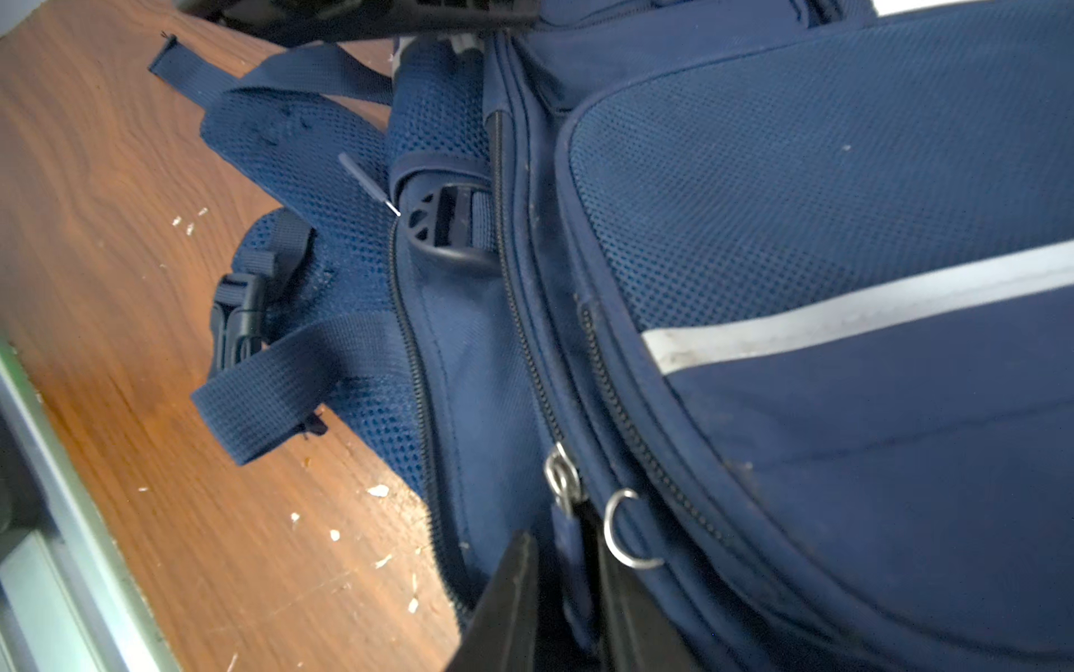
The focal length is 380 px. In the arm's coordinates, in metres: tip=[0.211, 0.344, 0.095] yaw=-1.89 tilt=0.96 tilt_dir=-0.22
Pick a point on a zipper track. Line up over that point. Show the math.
Zipper track: pixel (524, 326)
Spot straight below the gripper: (541, 547)
Error right in the picture ~ -0.002 m
Error up in the picture ~ 0.047 m
Picture right, in the arm's axes = (cos(yaw), sin(yaw)) = (cos(-1.89), sin(-1.89)) = (-0.314, -0.949)
Picture up, in the arm's axes = (-sin(yaw), cos(yaw)) = (0.949, -0.314)
Move = error right * picture right + error up * picture up = -0.002 * (-0.314, -0.949) + 0.047 * (0.949, -0.314) = (0.045, -0.013) m
Target = tip + move = (0.211, 0.344) + (0.045, -0.013) = (0.256, 0.331) m
Distance to move = sqrt(0.045**2 + (-0.013)**2) = 0.047 m
Already lined up (within 0.02 m)? 0.047 >= 0.02, so no
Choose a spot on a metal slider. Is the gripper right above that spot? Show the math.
Metal slider: pixel (560, 474)
Spot straight below the gripper: (541, 547)
Error right in the picture ~ 0.007 m
Error up in the picture ~ 0.014 m
Picture right, in the arm's axes = (cos(yaw), sin(yaw)) = (cos(-1.89), sin(-1.89)) = (-0.314, -0.949)
Picture up, in the arm's axes = (-sin(yaw), cos(yaw)) = (0.949, -0.314)
Move = error right * picture right + error up * picture up = 0.007 * (-0.314, -0.949) + 0.014 * (0.949, -0.314) = (0.011, -0.011) m
Target = tip + move = (0.211, 0.344) + (0.011, -0.011) = (0.222, 0.333) m
Distance to move = sqrt(0.011**2 + (-0.011)**2) = 0.016 m
Lined up (within 0.02 m)? 0.016 < 0.02, so yes
